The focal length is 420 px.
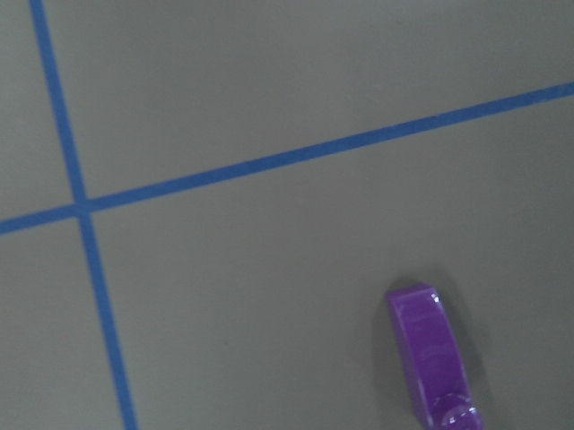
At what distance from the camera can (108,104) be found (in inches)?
13.16

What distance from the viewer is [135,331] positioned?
327 mm

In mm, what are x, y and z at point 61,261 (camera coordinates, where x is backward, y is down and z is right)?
(-327, 34, -177)

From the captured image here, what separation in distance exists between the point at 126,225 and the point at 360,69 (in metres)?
0.227

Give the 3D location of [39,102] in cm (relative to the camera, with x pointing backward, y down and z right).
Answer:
(-33.3, -9.2, -19.9)

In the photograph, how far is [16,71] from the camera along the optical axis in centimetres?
33.5

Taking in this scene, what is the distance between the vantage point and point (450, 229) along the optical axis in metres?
0.336

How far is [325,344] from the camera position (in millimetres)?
330

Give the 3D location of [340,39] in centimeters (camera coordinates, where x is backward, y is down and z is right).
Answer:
(-34.2, -14.6, 4.3)

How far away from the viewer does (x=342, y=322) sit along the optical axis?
33.1cm

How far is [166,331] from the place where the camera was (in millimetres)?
327

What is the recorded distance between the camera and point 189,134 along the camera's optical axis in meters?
0.334

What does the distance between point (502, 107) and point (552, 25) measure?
85mm

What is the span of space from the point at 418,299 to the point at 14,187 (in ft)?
1.062

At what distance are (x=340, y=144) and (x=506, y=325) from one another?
19.7 cm

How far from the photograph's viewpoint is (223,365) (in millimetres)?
327

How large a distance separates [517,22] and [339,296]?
27.1cm

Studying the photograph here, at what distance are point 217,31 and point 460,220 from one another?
0.819 ft
